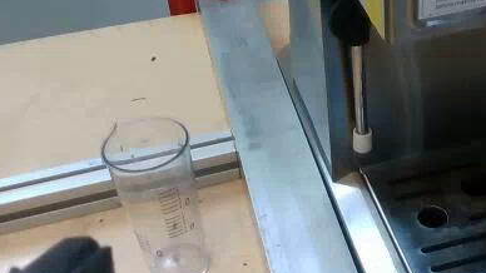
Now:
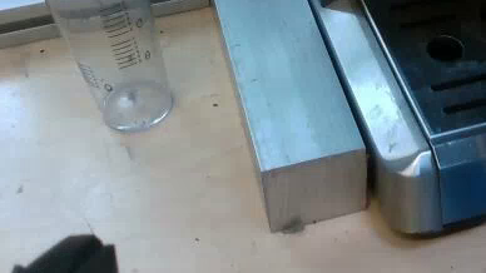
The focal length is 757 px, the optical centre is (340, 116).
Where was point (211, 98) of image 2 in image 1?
[241, 258]
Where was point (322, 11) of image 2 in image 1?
[333, 186]
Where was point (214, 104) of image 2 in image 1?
[244, 264]
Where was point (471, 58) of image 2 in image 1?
[454, 224]
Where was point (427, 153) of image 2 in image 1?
out of view
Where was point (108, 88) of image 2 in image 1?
[159, 253]
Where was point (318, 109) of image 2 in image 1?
[330, 269]
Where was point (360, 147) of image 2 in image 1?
out of view
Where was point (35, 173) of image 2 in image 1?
out of view
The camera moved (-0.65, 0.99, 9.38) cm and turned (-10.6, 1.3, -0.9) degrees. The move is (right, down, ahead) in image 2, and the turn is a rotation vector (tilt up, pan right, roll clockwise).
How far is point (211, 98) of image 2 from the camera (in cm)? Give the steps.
Same point in image 1: (241, 258)
Lens distortion: small
Without the rotation = (241, 258) rotated by (10.6, -1.3, 0.9) degrees = (224, 115)
Shift in y = 115 − 98 = 17 px
Pixels from centre = 115 − 116 = -1 px
Depth = (focal length × move down − pixels from centre × move ahead) / shift = (757 × 0.99 − (-1) × 9.38) / 17 = (749.43 − (-9.38)) / 17 = 758.81 / 17 = 44.6 cm
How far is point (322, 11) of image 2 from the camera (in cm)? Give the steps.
Same point in image 1: (333, 186)
Lens distortion: small
Without the rotation = (333, 186) rotated by (10.6, -1.3, 0.9) degrees = (316, 45)
Shift in y = 45 − 11 = 34 px
Pixels from centre = 45 − 116 = -71 px
Depth = (focal length × move down − pixels from centre × move ahead) / shift = (757 × 0.99 − (-71) × 9.38) / 34 = (749.43 − (-665.98)) / 34 = 1415.41 / 34 = 41.6 cm
